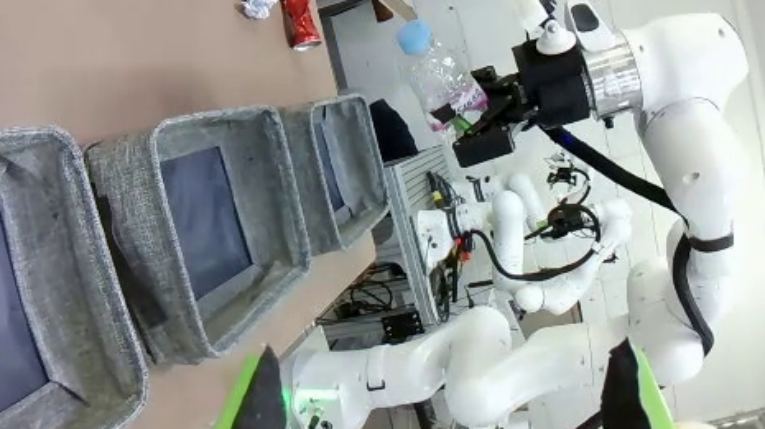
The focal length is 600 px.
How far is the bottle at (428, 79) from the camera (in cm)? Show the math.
Real size: about 5.6 cm
Endpoints: (411, 88), (460, 64)
Size in the image = sqrt((460 - 411)^2 + (88 - 64)^2) = 55 px
Depth = focal length * real size / size in the image = 600 * 5.6 / 55 = 61.1 cm
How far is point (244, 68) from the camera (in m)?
0.826
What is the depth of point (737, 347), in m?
3.438
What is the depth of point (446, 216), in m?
2.255
